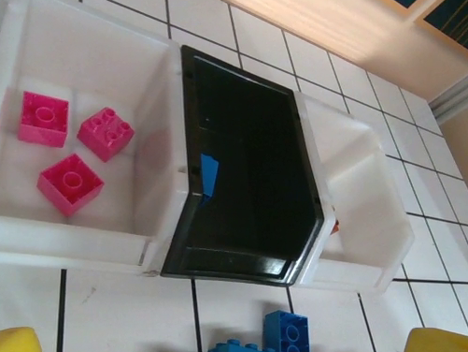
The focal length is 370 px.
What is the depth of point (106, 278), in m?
0.27
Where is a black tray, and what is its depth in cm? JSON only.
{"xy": [255, 153], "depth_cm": 37.9}
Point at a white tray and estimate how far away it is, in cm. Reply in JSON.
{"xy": [367, 219], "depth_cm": 39.5}
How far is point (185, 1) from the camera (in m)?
0.47
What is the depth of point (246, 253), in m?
0.28
